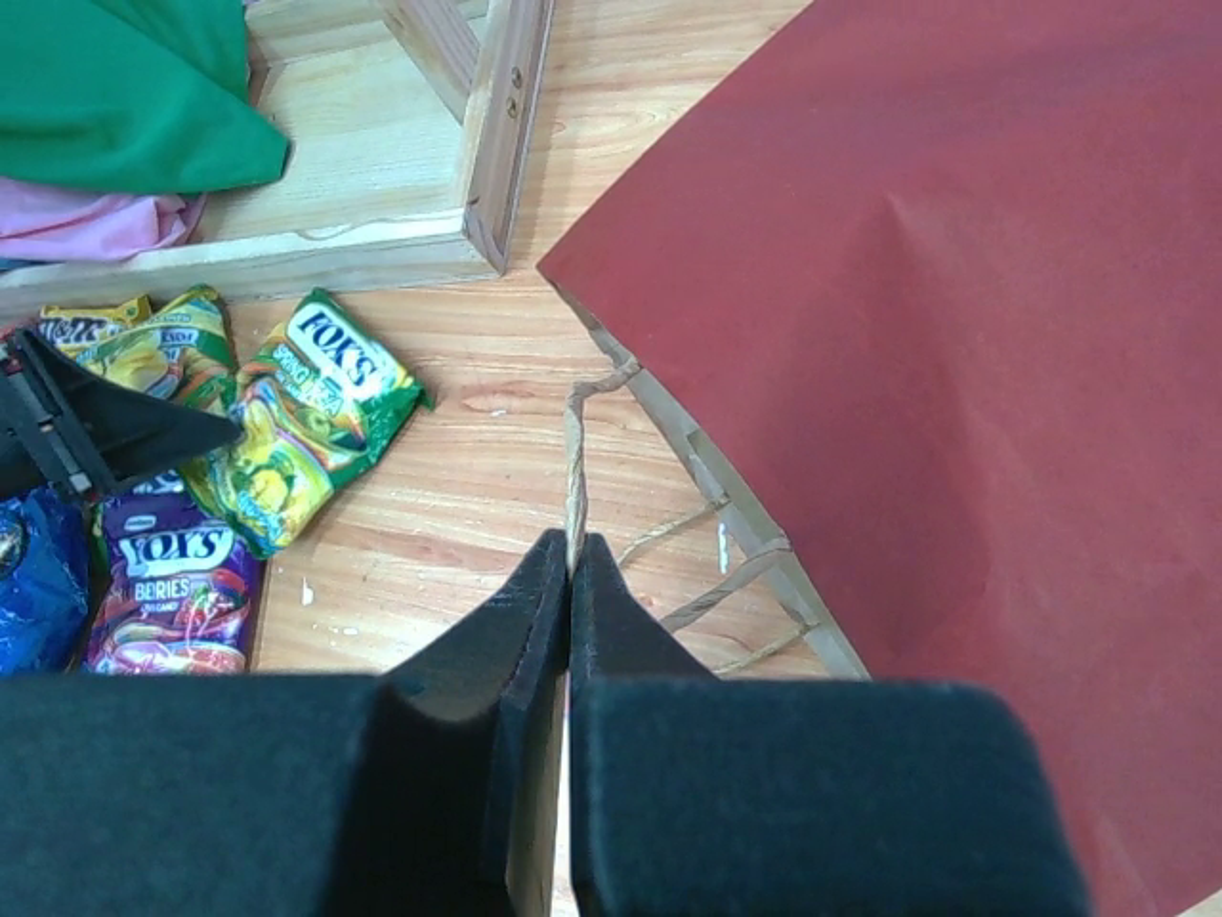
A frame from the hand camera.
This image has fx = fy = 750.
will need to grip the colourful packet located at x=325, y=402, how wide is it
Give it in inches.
5.8 in

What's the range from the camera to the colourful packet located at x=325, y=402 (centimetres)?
45.0 cm

